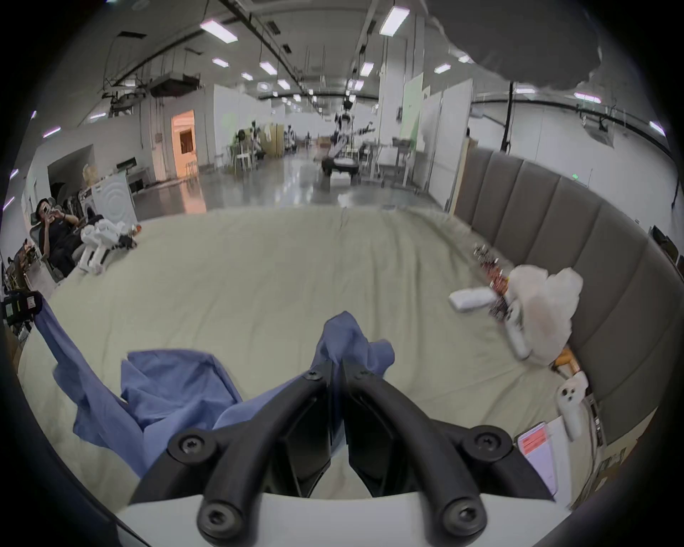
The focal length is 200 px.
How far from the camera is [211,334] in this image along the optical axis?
0.304 m

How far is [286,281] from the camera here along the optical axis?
431 millimetres

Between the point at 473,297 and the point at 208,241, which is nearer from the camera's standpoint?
the point at 473,297

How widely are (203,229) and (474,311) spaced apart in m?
0.889

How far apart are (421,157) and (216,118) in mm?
5979

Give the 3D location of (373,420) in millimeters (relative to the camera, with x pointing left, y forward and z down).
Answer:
(-12, 63, 55)

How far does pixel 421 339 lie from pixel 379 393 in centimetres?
29.3

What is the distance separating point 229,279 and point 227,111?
7.236m

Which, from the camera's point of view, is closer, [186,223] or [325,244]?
[325,244]

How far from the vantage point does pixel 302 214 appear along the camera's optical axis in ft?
2.435

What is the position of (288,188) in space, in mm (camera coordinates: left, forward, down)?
(848, 2949, -1345)

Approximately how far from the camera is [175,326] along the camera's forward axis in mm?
301

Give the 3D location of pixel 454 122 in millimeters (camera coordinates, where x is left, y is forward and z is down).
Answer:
(-1408, 1818, -1910)

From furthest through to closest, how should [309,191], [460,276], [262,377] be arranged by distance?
1. [309,191]
2. [460,276]
3. [262,377]

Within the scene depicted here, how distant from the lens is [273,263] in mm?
483

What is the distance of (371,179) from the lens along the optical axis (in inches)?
132.08

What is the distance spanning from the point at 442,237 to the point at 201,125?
24.304 ft

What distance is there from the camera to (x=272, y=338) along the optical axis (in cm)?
31.6

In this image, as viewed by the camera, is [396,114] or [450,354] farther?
[396,114]

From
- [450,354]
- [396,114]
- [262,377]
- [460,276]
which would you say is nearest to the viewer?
[262,377]

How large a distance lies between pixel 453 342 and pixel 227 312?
0.430 m

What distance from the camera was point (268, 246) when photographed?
0.547m

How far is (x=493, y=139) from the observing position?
5.106 m
